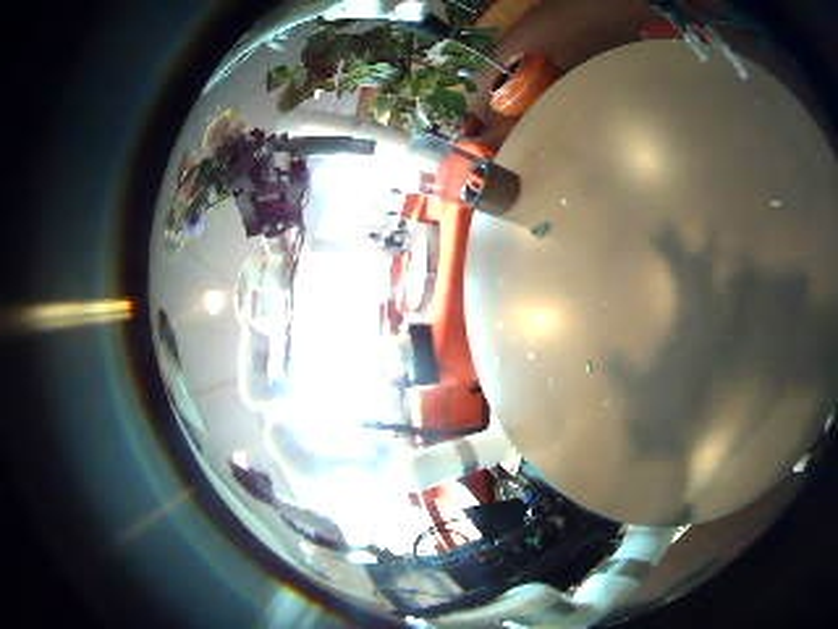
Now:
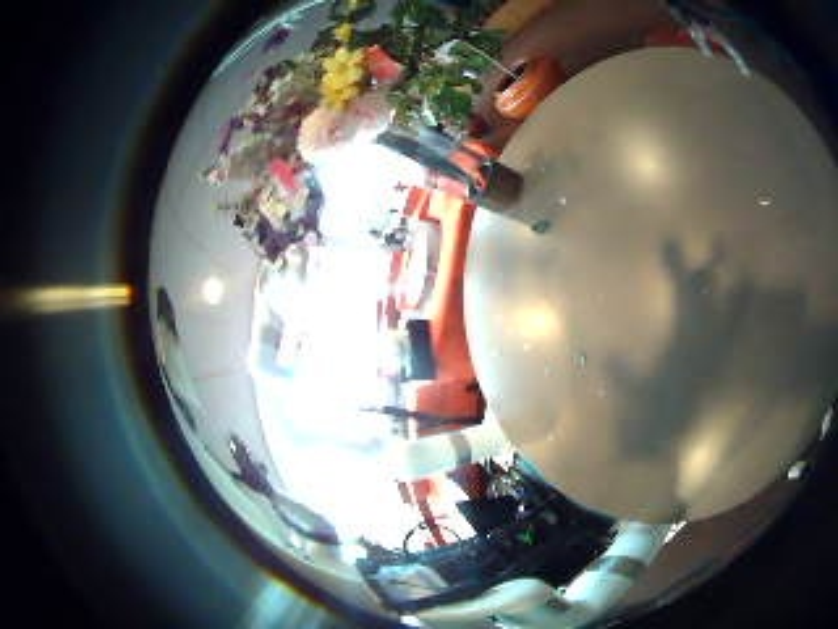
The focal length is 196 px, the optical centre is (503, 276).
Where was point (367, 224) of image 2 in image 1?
[366, 227]
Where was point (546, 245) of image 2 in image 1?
[546, 245]
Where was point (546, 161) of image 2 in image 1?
[543, 160]
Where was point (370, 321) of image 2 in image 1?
[372, 324]
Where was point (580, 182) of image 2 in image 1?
[579, 180]
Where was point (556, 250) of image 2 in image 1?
[557, 250]
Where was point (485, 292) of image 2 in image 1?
[486, 294]
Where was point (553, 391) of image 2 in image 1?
[558, 395]
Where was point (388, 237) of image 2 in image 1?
[388, 239]
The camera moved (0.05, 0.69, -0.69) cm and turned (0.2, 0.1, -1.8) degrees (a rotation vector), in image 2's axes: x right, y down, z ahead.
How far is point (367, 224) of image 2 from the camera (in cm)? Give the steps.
Same point in image 1: (366, 227)
Lens distortion: too large to triangulate
Estimated depth: about 427.3 cm
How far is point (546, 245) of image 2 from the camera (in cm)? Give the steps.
Same point in image 1: (546, 245)
Lens distortion: small
With the camera's turn undone = (546, 245) rotated by (-0.2, -0.1, 1.8) degrees = (547, 247)
Disparity in y = 247 - 245 = 2 px, too small to triangulate
Estimated depth: about 35.8 cm
